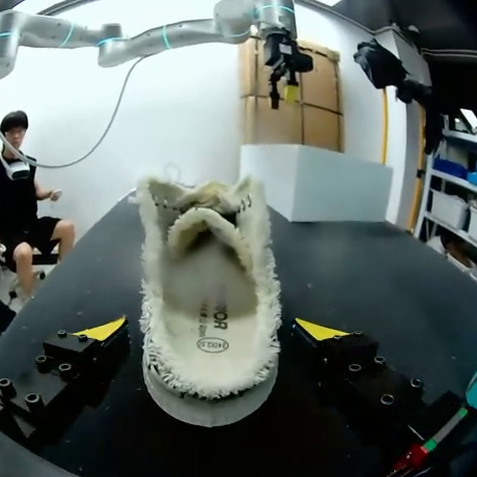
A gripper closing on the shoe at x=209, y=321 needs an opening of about 69 mm.
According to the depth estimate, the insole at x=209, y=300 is 150 mm from the camera.
